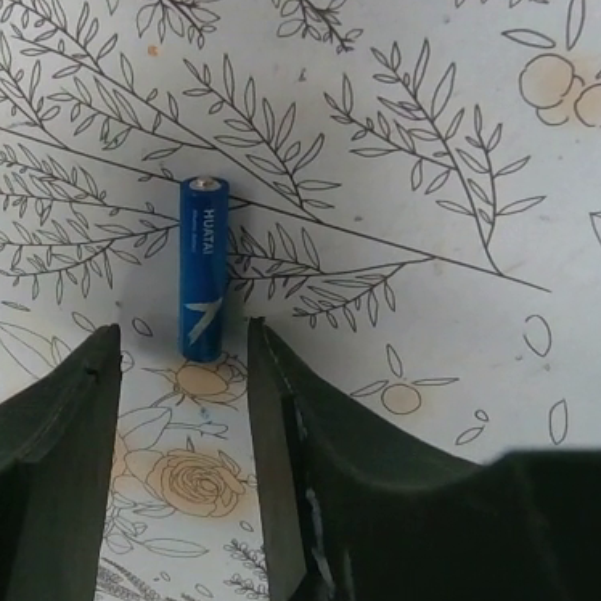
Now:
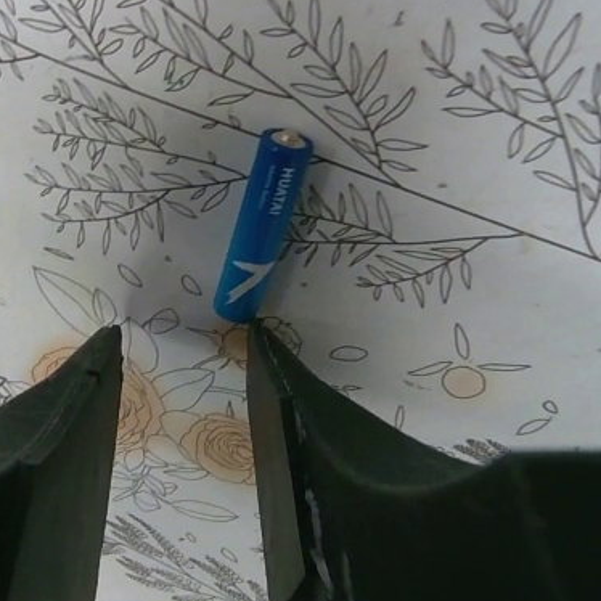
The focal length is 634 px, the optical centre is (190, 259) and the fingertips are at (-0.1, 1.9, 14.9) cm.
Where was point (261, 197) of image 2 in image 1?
[192, 240]
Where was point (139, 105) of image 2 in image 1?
[79, 164]
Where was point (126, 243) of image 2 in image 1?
[78, 292]
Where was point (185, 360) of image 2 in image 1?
[143, 400]
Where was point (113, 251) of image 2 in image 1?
[66, 300]
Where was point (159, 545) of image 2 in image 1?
[135, 587]
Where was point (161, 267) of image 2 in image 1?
[112, 312]
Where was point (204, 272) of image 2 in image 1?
[154, 314]
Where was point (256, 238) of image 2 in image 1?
[195, 279]
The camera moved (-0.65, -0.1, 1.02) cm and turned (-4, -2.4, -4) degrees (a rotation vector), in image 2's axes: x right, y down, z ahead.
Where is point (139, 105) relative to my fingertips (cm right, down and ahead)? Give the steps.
In image 1: (79, 164)
Lens distortion: small
Without the rotation = (79, 164) rotated by (4, 2.4, 4) degrees = (113, 112)
Shift in x = 113 - 139 = -26 px
Pixels from centre = 113 - 190 = -77 px
Depth = (focal length * move right - pixels from centre * move ahead) / shift = (634 * (-0.65) - (-77) * 1.02) / (-26) = (-412.1 - (-78.54)) / (-26) = -333.56 / (-26) = 12.8 cm
Right of the camera = (x - centre x) * depth / focal length = (139 - 190) * 12.8 / 634 = -1.0 cm
Down from the camera = (y - centre y) * depth / focal length = (105 - 259) * 12.8 / 634 = -3.1 cm
From the fingertips = (right, down, depth) - fingertips = (-1.0, -3.1, 12.8) - (-0.1, 1.9, 14.9) = (-0.9, -5.0, -2.1) cm
Between the fingers? no
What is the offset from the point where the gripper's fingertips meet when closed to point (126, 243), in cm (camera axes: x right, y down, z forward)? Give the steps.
In image 1: (78, 292)
Lens distortion: small
Without the rotation = (78, 292) rotated by (4, 2.4, 4) degrees = (105, 241)
Shift in x = 105 - 126 = -21 px
Pixels from centre = 105 - 190 = -85 px
Depth = (focal length * move right - pixels from centre * move ahead) / shift = (634 * (-0.65) - (-85) * 1.02) / (-21) = (-412.1 - (-86.7)) / (-21) = -325.4 / (-21) = 15.5 cm
Right of the camera = (x - centre x) * depth / focal length = (126 - 190) * 15.5 / 634 = -1.6 cm
Down from the camera = (y - centre y) * depth / focal length = (243 - 259) * 15.5 / 634 = -0.4 cm
From the fingertips = (right, down, depth) - fingertips = (-1.6, -0.4, 15.5) - (-0.1, 1.9, 14.9) = (-1.5, -2.3, 0.6) cm
Between the fingers? no
